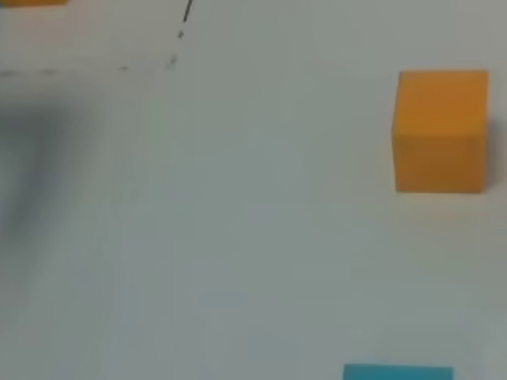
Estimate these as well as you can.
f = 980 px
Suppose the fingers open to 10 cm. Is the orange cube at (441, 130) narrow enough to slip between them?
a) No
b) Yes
b
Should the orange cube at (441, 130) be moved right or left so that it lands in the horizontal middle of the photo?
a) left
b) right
a
